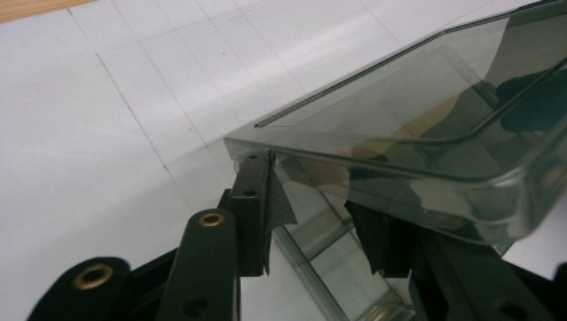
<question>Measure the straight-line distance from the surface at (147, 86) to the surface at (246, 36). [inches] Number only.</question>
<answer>3.6</answer>
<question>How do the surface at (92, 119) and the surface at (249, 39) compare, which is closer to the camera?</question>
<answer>surface at (92, 119)</answer>
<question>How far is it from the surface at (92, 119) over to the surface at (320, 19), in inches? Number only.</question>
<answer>8.2</answer>
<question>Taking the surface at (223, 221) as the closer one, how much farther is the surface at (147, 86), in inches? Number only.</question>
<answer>5.4</answer>
